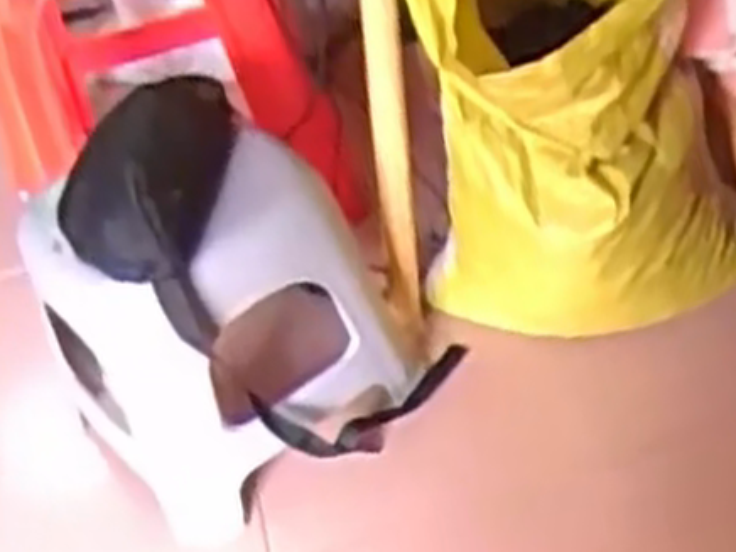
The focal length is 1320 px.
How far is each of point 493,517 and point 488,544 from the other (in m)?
0.03

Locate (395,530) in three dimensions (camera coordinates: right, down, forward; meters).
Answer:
(0.031, 0.267, 1.399)

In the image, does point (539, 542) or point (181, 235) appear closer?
point (181, 235)

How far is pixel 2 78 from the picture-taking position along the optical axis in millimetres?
1576

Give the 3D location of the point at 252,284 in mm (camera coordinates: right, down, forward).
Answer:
(-107, 8, 1304)

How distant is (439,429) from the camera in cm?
143.6

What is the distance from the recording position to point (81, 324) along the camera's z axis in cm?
135.5

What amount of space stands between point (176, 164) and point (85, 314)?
0.603 ft

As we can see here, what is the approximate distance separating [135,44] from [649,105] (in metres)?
0.89

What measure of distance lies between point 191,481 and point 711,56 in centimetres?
69.3

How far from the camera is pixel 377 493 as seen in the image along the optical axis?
141.7cm

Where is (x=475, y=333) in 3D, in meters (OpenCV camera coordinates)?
(0.127, 0.068, 1.557)

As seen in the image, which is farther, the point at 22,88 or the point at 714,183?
the point at 22,88

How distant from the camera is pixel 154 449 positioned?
1.41m

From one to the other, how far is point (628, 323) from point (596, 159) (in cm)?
24.3

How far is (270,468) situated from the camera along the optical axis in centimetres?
138.6

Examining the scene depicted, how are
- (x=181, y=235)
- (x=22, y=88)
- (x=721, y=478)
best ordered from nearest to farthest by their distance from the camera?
1. (x=181, y=235)
2. (x=721, y=478)
3. (x=22, y=88)

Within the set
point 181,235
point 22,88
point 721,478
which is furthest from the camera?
point 22,88

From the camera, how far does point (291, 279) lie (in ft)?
4.41

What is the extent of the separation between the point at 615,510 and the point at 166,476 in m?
0.47

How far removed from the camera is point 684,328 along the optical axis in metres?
1.48

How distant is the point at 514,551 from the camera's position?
139.2 cm

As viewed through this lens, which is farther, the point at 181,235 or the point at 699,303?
the point at 699,303
